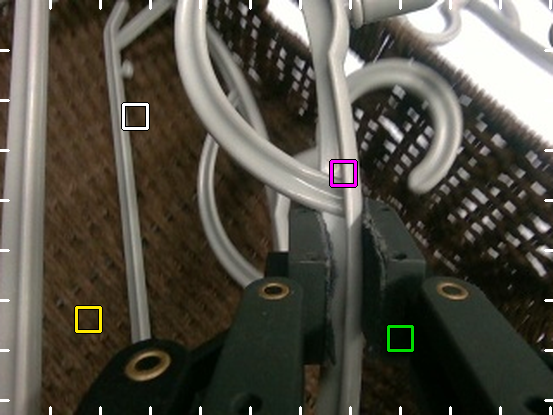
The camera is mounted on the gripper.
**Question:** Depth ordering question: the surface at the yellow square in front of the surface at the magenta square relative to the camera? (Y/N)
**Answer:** N

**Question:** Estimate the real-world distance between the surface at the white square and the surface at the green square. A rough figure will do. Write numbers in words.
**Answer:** two hundred fifty millimetres

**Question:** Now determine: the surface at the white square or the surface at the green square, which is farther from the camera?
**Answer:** the surface at the white square

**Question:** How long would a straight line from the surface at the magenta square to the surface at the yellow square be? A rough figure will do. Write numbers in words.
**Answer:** one hundred ninety-two millimetres

